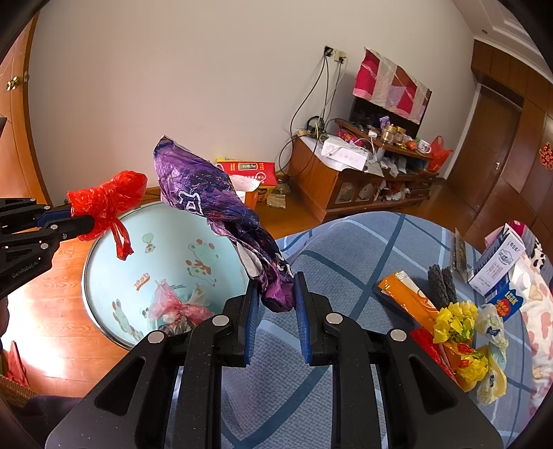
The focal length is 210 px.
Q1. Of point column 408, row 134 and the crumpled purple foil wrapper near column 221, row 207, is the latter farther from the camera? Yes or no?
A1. No

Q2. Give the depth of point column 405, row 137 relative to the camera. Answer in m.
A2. 1.248 m

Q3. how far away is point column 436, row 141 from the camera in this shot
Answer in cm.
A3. 149.0 cm

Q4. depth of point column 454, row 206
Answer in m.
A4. 2.286 m

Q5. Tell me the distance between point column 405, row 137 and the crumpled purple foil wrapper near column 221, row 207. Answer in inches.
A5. 64.2 in

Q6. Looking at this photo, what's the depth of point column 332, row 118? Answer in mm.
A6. 1365 mm

